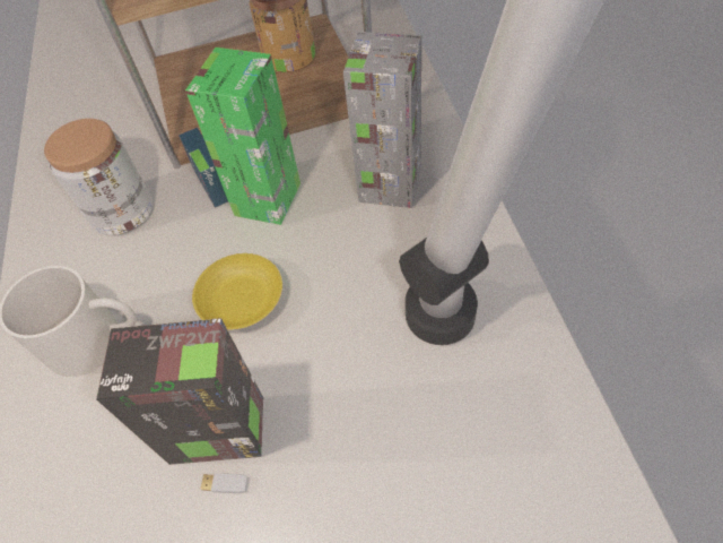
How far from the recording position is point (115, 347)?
49.3cm

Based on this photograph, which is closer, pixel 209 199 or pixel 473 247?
pixel 473 247

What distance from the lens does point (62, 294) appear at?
68.7 cm

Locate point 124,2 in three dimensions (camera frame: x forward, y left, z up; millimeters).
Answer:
(671, 268, 304)

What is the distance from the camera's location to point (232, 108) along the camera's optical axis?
0.62 metres

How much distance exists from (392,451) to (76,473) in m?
0.33

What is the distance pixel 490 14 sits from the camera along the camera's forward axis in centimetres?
215.3

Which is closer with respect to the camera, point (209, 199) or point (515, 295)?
point (515, 295)

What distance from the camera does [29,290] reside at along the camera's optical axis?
656 mm

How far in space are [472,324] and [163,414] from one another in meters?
0.34

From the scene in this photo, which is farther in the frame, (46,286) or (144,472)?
(46,286)

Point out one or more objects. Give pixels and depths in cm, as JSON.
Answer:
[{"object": "box", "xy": [183, 390], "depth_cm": 46.6}, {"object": "mug", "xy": [49, 308], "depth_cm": 68.9}]

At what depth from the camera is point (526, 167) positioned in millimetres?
1710

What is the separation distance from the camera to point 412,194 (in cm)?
76.4

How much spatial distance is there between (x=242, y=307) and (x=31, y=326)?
0.772ft

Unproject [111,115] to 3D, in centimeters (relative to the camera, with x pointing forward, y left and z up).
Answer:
(93.3, 39.4, 24.5)

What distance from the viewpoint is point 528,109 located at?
35.4 centimetres

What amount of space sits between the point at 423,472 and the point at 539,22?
0.43 metres
